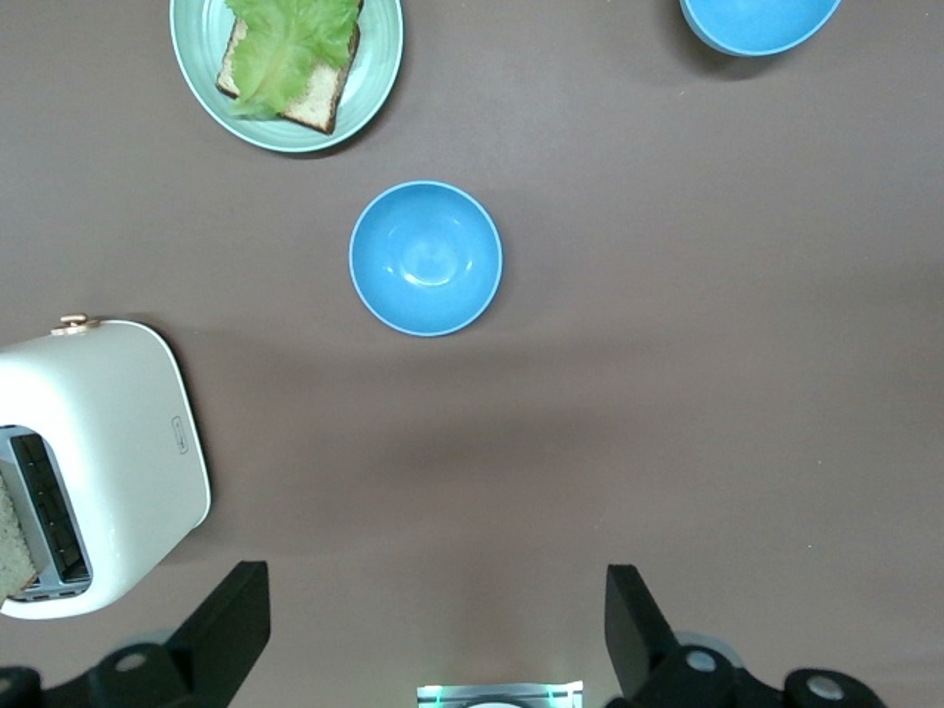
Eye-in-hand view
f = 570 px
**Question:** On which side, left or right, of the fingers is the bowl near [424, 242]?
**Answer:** Left.

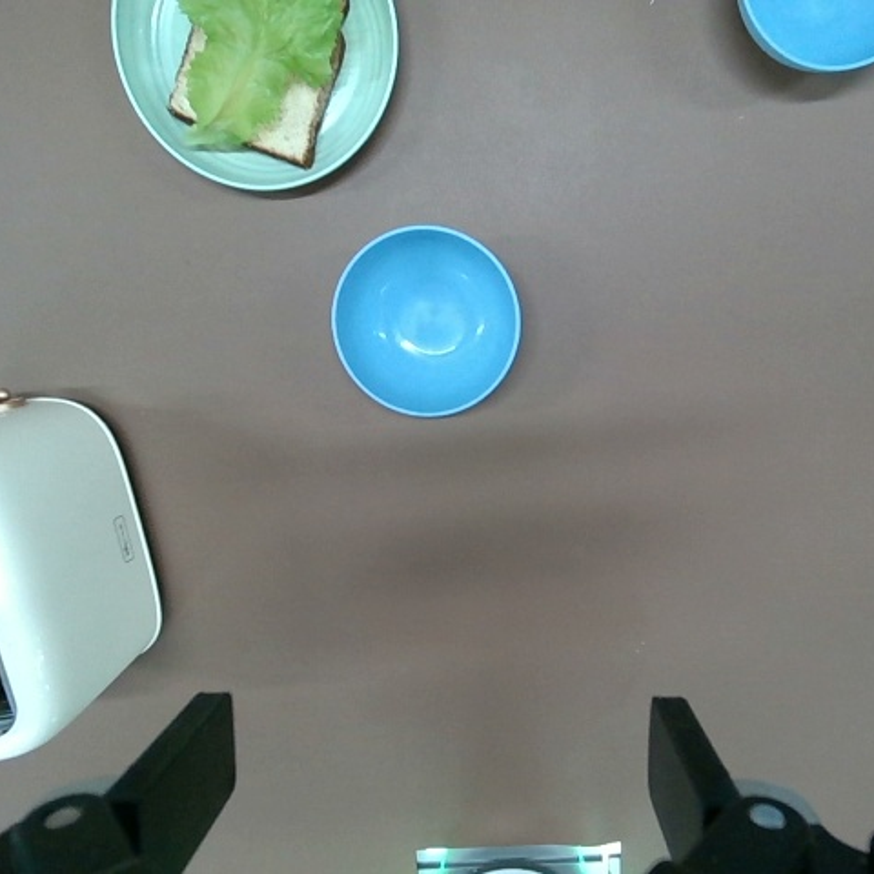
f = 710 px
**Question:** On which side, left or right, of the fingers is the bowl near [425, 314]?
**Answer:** Left.

